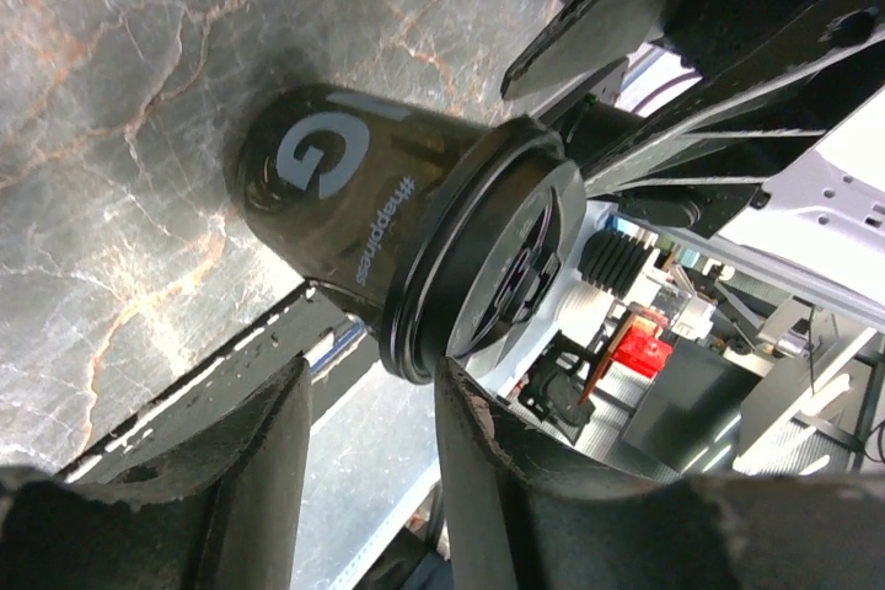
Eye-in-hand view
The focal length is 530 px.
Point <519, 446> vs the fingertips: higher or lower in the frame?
Point <519, 446> is lower in the frame.
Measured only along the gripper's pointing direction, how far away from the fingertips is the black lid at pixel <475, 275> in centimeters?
About 1.1 cm.
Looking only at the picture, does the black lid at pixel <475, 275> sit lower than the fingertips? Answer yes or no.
No.
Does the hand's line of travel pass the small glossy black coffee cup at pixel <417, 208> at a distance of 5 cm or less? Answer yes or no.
yes
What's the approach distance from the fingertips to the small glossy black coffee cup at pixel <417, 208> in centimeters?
Around 3.0 cm forward.
